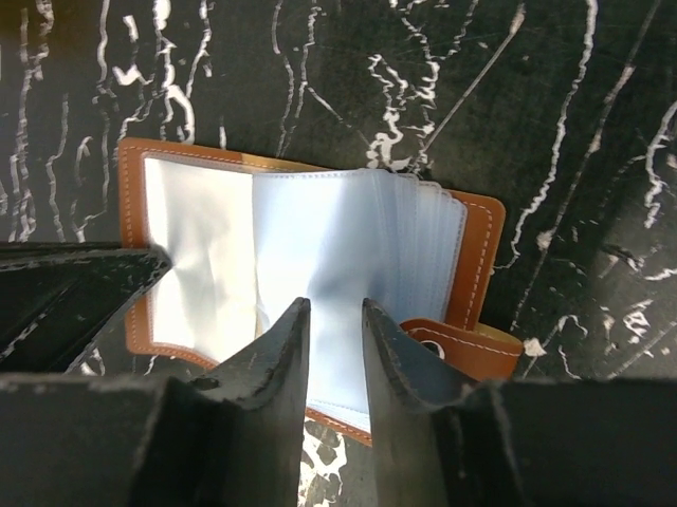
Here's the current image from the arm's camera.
1. Report the depth value at pixel (25,285). Use a full sentence.
The z-distance from the camera to pixel (25,285) is 154 millimetres.
2. please estimate depth for pixel (321,326)
Use a full sentence.
The distance from the camera to pixel (321,326) is 161 millimetres.
3. Guess how far pixel (142,101) is from the lens. Use a full sentence.
The camera's distance to pixel (142,101) comes out to 188 millimetres.
4. From the camera, how far is pixel (166,102)? Use a full sentence.
From where the picture was taken, pixel (166,102) is about 182 millimetres away.
5. Less than 40 millimetres between the lens and pixel (398,442)? Answer yes or no.
no
6. Camera-to-pixel (445,326) range? Use a full sentence.
The range from the camera to pixel (445,326) is 133 millimetres.
7. Pixel (179,16) — depth? Use a full sentence.
Pixel (179,16) lies at roughly 170 millimetres from the camera.
